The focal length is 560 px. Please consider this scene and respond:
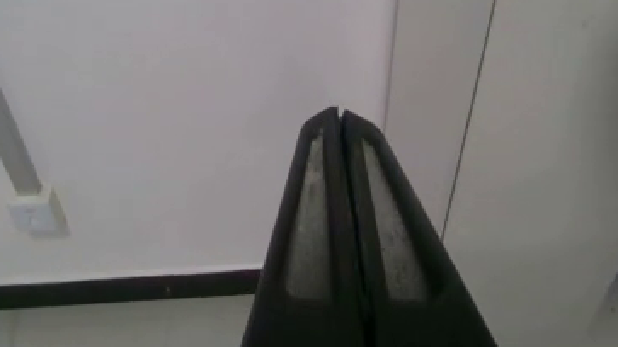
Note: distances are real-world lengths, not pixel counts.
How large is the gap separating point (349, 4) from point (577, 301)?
1.581 feet

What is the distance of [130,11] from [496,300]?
0.578 m

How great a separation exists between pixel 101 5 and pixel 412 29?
0.380 meters

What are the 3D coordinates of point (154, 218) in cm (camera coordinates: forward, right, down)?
(93.7, -26.1, 7.5)

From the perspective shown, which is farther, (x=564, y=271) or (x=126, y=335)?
(x=126, y=335)

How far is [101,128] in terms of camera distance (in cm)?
80.2

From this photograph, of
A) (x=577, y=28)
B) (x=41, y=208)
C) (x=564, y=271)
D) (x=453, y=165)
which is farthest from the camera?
(x=41, y=208)

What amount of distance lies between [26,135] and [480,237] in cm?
63.6

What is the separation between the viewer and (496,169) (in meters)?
0.536

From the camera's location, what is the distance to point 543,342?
801mm

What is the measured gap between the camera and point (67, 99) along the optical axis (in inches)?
30.15

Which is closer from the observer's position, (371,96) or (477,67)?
(477,67)

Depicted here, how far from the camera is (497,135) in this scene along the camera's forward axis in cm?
50.7

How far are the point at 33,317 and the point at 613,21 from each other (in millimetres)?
1039

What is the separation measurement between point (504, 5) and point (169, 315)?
2.760 feet

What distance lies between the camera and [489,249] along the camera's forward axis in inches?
24.54

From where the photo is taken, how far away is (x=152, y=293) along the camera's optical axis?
1.053m

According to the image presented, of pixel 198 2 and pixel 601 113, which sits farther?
pixel 198 2

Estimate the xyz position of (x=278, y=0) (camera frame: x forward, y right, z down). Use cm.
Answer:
(69.9, -3.9, -21.8)

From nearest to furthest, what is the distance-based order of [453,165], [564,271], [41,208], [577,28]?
[577,28] < [453,165] < [564,271] < [41,208]

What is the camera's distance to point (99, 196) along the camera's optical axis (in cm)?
89.3

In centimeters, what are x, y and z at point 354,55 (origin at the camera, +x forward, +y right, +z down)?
(75.8, 6.1, -16.1)

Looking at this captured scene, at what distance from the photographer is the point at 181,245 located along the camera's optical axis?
38.86 inches
